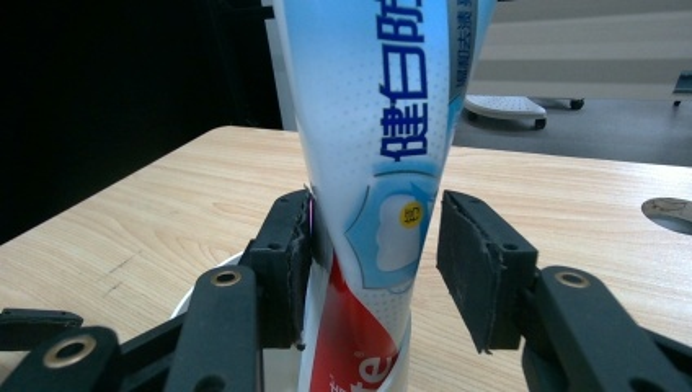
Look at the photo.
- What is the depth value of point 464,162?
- 37.3 cm
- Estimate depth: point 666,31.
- 103.1 cm
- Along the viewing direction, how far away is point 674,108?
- 175.6 cm
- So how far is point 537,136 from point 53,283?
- 182.1 cm
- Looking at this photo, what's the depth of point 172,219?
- 34.5 cm
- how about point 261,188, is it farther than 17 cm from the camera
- Yep
